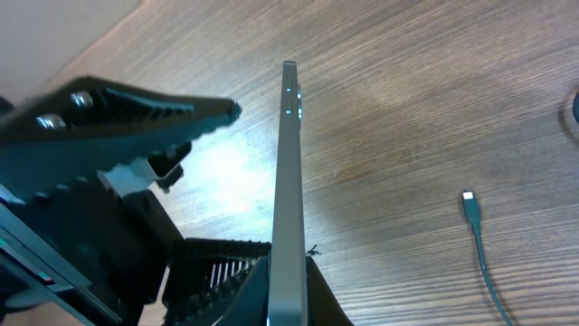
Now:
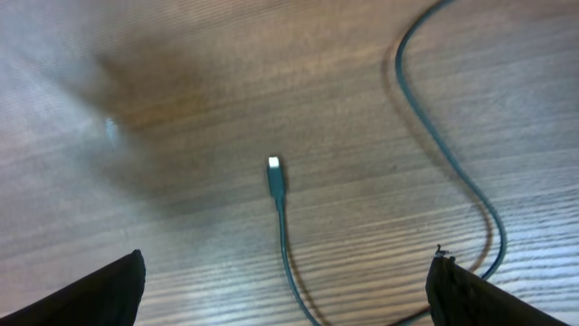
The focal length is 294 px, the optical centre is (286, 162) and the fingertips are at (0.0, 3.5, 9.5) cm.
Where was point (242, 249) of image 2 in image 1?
[442, 268]
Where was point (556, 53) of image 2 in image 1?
out of view
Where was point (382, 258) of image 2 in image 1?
out of view
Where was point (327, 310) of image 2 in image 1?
out of view
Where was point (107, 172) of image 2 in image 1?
[333, 208]
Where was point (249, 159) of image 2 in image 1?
[445, 194]
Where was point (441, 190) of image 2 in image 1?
out of view
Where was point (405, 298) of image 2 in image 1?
out of view
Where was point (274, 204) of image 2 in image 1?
[470, 229]
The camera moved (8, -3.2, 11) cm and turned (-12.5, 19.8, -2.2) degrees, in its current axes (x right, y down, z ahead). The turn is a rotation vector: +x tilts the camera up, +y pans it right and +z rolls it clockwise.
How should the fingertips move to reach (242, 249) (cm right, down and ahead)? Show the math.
Match in image 1: (442, 268)
Lens distortion: small
With the camera's turn undone = (442, 268) rotated by (12.5, -19.8, 2.2) degrees = (321, 195)
Shift in x = 321 - 242 = 79 px
Pixels from centre = 321 - 286 = 35 px
Depth = (focal length · move right - pixels from centre · move ahead) / shift = (294 · 8 - 35 · 11) / 79 = (2352 - 385) / 79 = 1967 / 79 = 24.9 cm
Right of the camera = (x - centre x) · depth / focal length = (242 - 286) · 24.9 / 294 = -3.7 cm
Down from the camera = (y - centre y) · depth / focal length = (249 - 162) · 24.9 / 294 = 7.4 cm
Offset = (right, down, depth) - fingertips = (-3.7, 7.4, 24.9) - (0.0, 3.5, 9.5) = (-3.7, 3.9, 15.4) cm
If I closed now, would that point be between the fingertips? no
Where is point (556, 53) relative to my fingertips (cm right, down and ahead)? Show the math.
Match in image 1: out of view, so can't triangulate
Estimated depth ≈ 19.7 cm
Right of the camera ≈ 18.3 cm
Down from the camera ≈ -7.3 cm
Offset = (right, down, depth) - fingertips = (18.3, -7.3, 19.7) - (0.0, 3.5, 9.5) = (18.3, -10.8, 10.2) cm
If I closed now, would that point be between the fingertips? no
